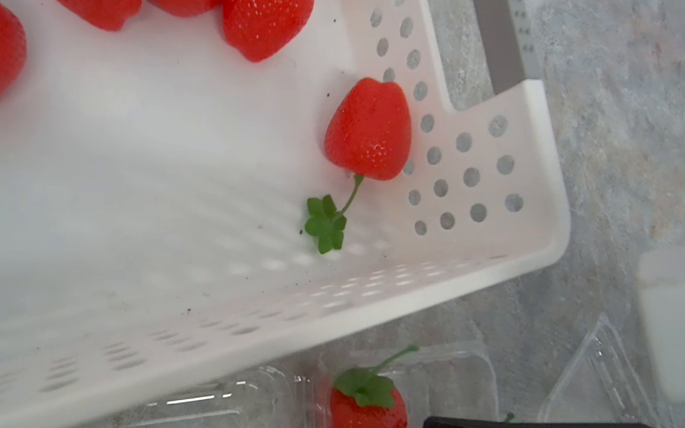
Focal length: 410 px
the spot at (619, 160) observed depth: 38 cm
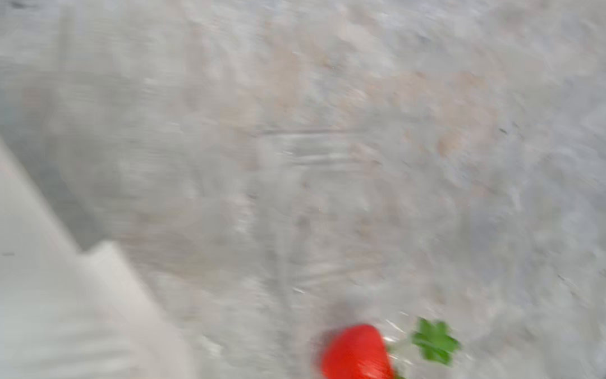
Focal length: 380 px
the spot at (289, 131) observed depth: 27 cm
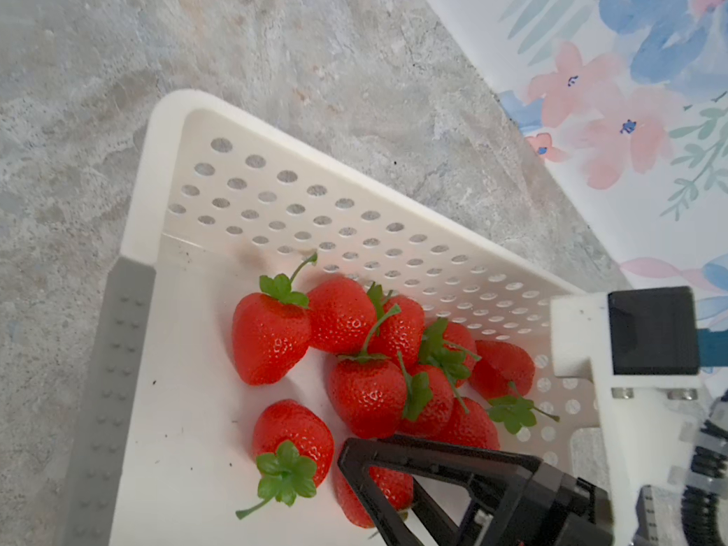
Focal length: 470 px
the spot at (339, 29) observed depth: 37 cm
